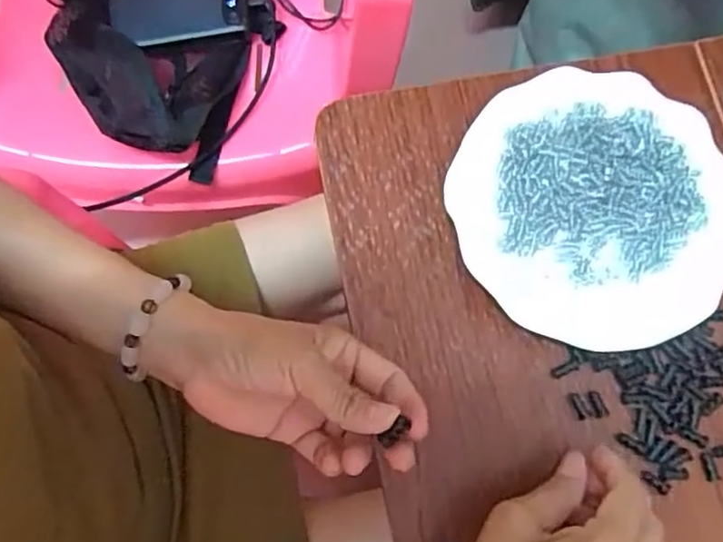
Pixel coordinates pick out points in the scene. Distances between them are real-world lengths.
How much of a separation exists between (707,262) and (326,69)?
43.7cm

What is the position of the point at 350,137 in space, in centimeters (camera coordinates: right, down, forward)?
(-0.8, -9.2, 43.5)

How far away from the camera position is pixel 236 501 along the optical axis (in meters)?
0.477

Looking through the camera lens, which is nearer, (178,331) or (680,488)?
(178,331)

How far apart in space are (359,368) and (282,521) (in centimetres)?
19.1

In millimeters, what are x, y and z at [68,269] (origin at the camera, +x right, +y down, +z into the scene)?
(-165, -1, 348)

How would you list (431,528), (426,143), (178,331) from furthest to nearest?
(426,143)
(431,528)
(178,331)

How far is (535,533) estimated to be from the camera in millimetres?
324

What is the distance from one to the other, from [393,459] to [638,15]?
1.776ft

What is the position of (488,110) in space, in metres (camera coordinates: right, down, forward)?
(0.082, -0.105, 0.413)

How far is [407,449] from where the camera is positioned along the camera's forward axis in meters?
0.323

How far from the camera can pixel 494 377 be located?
0.405m

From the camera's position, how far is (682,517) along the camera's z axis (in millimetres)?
385

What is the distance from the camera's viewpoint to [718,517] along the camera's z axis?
0.385 meters

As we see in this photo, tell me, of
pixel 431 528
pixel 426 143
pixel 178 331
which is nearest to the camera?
pixel 178 331

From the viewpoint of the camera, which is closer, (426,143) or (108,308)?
(108,308)

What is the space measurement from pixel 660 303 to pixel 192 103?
451 millimetres

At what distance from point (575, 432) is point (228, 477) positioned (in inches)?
10.13

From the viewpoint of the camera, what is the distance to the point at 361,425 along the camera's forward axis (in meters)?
0.322

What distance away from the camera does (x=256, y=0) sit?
0.683 m

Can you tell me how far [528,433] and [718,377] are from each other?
0.128 m

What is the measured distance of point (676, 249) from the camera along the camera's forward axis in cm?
41.3

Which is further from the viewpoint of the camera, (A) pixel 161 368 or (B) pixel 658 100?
(B) pixel 658 100
